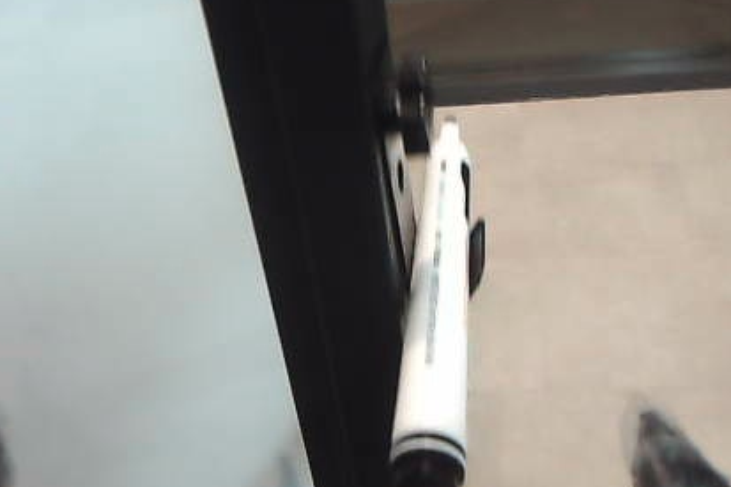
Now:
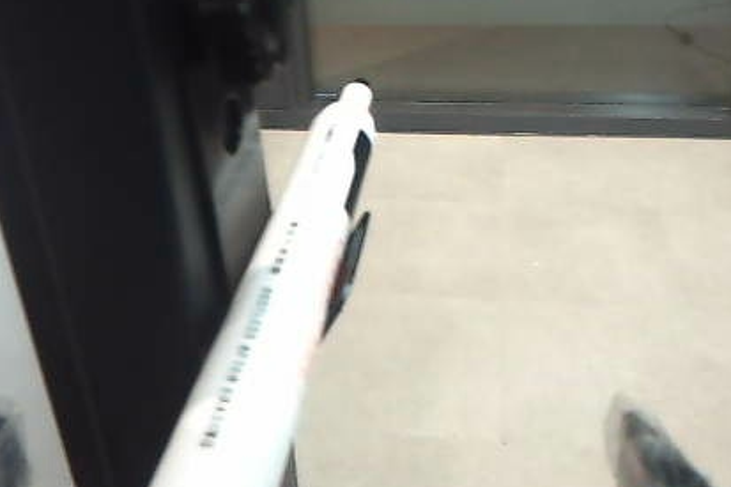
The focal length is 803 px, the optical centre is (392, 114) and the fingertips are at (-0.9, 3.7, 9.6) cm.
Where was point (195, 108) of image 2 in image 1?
[390, 171]
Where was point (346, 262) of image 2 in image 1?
[472, 256]
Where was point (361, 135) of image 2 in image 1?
[463, 163]
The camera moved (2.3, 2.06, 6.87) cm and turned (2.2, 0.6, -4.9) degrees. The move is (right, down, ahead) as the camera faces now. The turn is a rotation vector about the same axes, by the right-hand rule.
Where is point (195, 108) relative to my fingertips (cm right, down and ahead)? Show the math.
Match in image 1: (390, 171)
Lens distortion: small
Corrected for the turn = (390, 171) rotated by (-2.2, -0.6, 4.9) degrees = (375, 201)
Parallax in x = 375 - 195 = 180 px
Pixels from centre = 375 - 392 = -17 px
Depth = (focal length · move right - pixels from centre · move ahead) / parallax = (803 · 2.3 - (-17) · 6.87) / 180 = (1846.9 - (-116.79)) / 180 = 1963.69 / 180 = 10.9 cm
Right of the camera = (x - centre x) · depth / focal length = (195 - 392) · 10.9 / 803 = -2.7 cm
Down from the camera = (y - centre y) · depth / focal length = (108 - 114) · 10.9 / 803 = -0.1 cm
Offset = (right, down, depth) - fingertips = (-2.7, -0.1, 10.9) - (-0.9, 3.7, 9.6) = (-1.8, -3.8, 1.3) cm
Between the fingers? no
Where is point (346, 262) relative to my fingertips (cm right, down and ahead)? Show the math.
Match in image 1: (472, 256)
Lens distortion: small
Corrected for the turn = (472, 256) rotated by (-2.2, -0.6, 4.9) degrees = (450, 294)
Parallax in x = 450 - 346 = 104 px
Pixels from centre = 450 - 392 = 58 px
Depth = (focal length · move right - pixels from centre · move ahead) / parallax = (803 · 2.3 - 58 · 6.87) / 104 = (1846.9 - 398.46) / 104 = 1448.44 / 104 = 13.9 cm
Right of the camera = (x - centre x) · depth / focal length = (346 - 392) · 13.9 / 803 = -0.8 cm
Down from the camera = (y - centre y) · depth / focal length = (262 - 114) · 13.9 / 803 = 2.6 cm
Offset = (right, down, depth) - fingertips = (-0.8, 2.6, 13.9) - (-0.9, 3.7, 9.6) = (0.1, -1.1, 4.3) cm
Between the fingers? no
